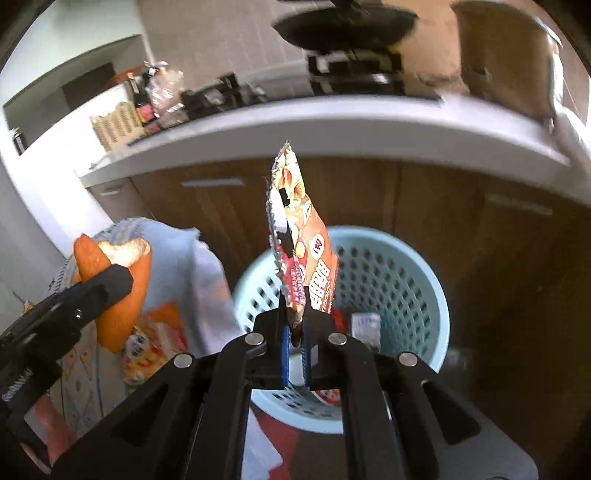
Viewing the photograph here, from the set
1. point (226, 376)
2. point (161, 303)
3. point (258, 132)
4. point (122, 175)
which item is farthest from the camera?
point (122, 175)

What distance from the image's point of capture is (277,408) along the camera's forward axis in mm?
181

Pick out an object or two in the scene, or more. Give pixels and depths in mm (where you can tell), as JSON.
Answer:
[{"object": "wrapper", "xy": [301, 255]}, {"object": "bin", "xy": [406, 266], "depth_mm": 280}]

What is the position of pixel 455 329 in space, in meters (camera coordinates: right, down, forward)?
(0.441, 0.245, 0.471)

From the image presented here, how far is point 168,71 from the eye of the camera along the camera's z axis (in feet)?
2.26

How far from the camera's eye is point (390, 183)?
0.27 metres

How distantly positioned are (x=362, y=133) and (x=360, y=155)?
2.8cm

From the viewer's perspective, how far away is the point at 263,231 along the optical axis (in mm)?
434

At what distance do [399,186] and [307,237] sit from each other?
207 mm

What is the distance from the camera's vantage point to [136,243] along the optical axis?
0.11 m

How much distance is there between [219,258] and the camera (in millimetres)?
575

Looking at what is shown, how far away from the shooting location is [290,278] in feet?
0.32

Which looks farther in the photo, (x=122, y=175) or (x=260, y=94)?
(x=122, y=175)

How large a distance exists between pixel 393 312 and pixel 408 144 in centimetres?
27.1

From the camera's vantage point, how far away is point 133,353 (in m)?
0.18

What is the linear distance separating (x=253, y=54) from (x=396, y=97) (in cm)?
69.1

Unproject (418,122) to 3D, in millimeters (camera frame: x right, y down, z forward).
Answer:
(127, -121, 185)

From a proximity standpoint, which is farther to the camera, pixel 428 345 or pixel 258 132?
pixel 258 132
